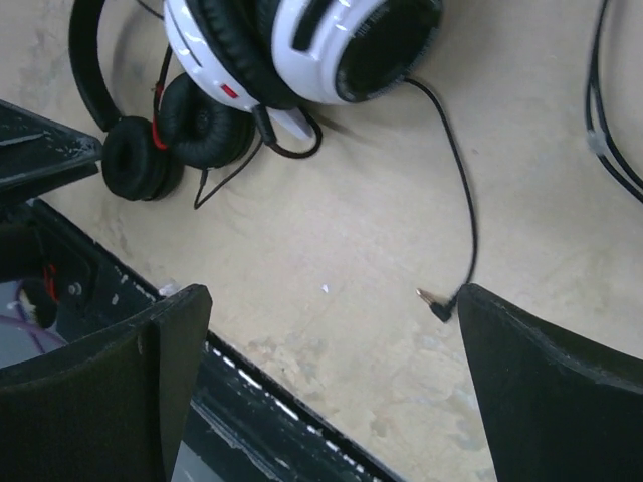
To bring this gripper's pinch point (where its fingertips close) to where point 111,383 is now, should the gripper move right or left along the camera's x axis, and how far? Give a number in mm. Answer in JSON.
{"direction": "left", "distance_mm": 45}

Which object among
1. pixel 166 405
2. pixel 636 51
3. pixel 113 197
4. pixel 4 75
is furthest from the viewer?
pixel 4 75

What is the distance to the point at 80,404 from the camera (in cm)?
7.6

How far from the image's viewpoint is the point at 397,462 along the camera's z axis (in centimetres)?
30.7

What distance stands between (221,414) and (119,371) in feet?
1.078

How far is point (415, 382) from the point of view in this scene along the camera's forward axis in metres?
0.291

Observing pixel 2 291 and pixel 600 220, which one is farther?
pixel 2 291

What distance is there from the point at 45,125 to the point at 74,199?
0.671 ft

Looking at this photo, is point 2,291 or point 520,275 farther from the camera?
point 2,291

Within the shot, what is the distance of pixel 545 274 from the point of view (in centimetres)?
23.9

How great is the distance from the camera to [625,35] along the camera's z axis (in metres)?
0.205

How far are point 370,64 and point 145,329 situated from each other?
6.53 inches

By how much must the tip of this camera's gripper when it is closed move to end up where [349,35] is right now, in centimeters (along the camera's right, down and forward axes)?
(0.8, -10.7, 4.0)

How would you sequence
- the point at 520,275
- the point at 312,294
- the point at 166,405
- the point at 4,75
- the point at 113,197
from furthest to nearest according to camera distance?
1. the point at 4,75
2. the point at 113,197
3. the point at 312,294
4. the point at 520,275
5. the point at 166,405

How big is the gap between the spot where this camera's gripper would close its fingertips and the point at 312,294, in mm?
177

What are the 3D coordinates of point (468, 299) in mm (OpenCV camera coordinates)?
(47, 19, 138)

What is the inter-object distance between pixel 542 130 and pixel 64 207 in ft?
1.538

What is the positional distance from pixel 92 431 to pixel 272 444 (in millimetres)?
312

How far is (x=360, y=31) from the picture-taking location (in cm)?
18.9

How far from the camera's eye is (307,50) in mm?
201

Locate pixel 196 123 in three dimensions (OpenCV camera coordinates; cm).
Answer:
(-9.0, -8.5, 32.0)

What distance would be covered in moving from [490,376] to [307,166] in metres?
0.221

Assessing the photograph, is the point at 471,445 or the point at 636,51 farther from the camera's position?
the point at 471,445

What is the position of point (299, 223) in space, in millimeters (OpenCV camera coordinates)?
(-16, -13, 322)

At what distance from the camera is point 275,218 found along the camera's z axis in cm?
33.2

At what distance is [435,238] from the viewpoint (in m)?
0.269

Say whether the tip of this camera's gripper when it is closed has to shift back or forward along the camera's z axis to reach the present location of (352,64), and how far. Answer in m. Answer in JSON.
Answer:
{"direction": "forward", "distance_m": 0.055}
